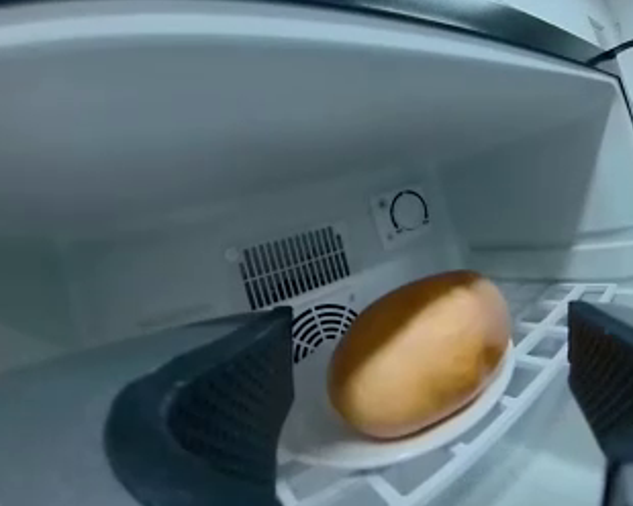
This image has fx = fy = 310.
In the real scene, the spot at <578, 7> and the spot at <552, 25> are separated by two thousand six hundred eighty-eight millimetres, point to point.
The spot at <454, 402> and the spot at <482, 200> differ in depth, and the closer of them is the spot at <454, 402>.
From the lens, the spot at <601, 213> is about one hundred sixty-six millimetres away.
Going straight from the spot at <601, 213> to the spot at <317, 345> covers two hundred fifty-two millimetres.
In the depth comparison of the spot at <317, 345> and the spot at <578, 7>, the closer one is the spot at <317, 345>.
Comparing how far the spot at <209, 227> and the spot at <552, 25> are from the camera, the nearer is the spot at <552, 25>.
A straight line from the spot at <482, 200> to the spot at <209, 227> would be two hundred forty-six millimetres long.
